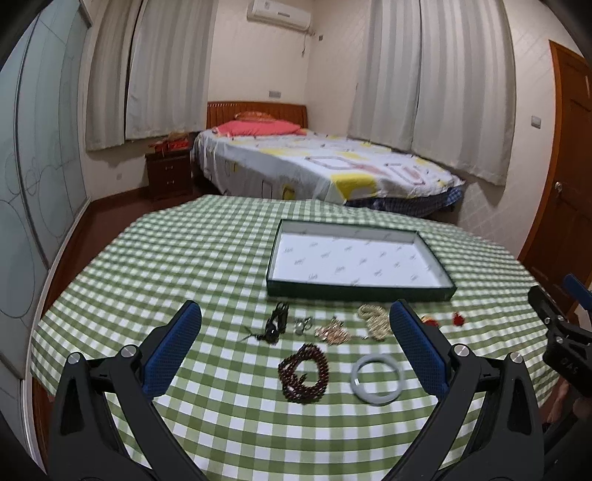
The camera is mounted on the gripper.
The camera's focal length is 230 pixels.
Measured from the camera, the spot at pixel (215, 394) is 0.2 m away.
The estimated depth of the spot at pixel (297, 76) from the camera is 2.6 m.
The spot at pixel (193, 77) is at a depth of 1.8 m.
The direct distance between the spot at pixel (222, 52) and the spot at pixel (164, 123) works out to 1.1 m.
Relative to the camera, the spot at pixel (145, 116) sits at a depth of 1.7 m.
From the spot at pixel (215, 394) to the spot at pixel (297, 76) it is 3.4 m.
The photo places the spot at pixel (163, 127) at a depth of 1.9 m.
